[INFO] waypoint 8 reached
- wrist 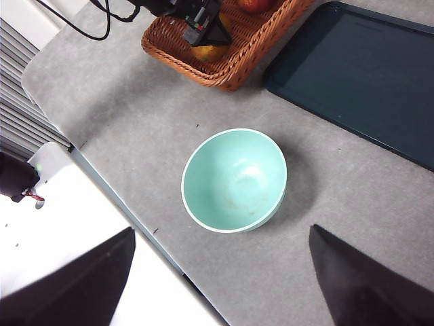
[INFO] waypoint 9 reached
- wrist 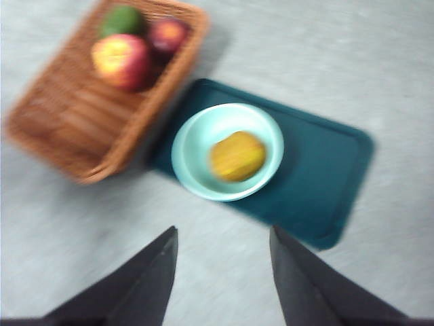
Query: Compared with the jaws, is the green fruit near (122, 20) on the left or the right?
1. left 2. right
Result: 1. left
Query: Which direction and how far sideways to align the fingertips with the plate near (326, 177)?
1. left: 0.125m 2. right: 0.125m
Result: 2. right: 0.125m
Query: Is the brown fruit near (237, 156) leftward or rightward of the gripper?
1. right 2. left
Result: 1. right
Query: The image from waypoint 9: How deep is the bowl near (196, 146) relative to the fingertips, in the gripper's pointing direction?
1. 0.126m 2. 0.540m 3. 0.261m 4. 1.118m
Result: 3. 0.261m
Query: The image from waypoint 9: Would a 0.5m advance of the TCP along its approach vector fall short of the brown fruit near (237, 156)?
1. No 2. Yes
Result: 1. No
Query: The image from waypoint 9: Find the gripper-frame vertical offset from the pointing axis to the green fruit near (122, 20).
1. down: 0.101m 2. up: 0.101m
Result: 2. up: 0.101m
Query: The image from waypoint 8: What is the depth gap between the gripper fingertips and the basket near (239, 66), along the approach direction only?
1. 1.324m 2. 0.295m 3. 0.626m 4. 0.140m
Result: 2. 0.295m
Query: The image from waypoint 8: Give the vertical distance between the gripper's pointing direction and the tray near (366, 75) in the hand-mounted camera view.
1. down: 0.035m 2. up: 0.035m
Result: 2. up: 0.035m
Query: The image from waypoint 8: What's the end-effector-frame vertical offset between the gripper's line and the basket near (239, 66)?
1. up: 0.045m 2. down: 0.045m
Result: 1. up: 0.045m
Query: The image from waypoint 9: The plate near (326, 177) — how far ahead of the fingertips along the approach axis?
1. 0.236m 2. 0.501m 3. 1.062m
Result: 1. 0.236m
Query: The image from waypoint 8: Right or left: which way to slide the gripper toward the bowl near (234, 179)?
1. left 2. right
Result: 2. right
